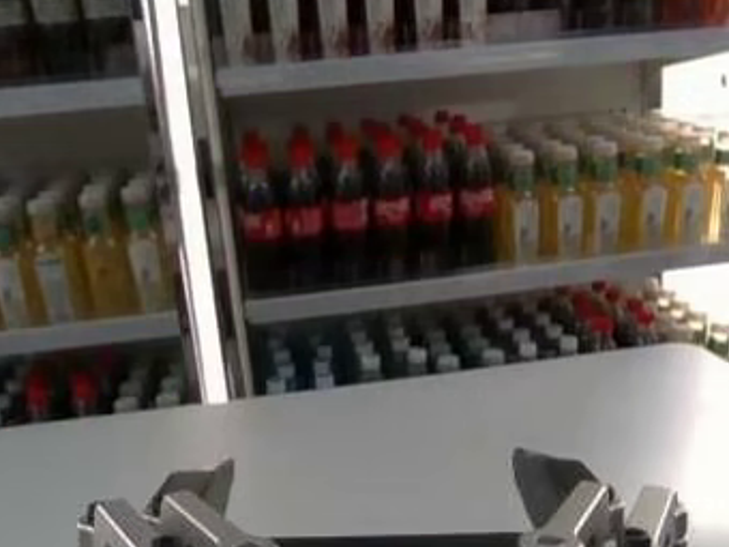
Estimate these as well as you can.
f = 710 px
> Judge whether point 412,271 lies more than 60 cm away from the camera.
yes
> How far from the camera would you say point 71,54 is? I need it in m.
The camera is 1.090 m from point 71,54.
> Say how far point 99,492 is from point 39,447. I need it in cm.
About 10.4 cm apart.
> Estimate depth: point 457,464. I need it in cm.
Its depth is about 50.8 cm.
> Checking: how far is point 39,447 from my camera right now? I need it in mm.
573 mm from the camera.
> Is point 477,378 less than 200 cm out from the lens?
yes
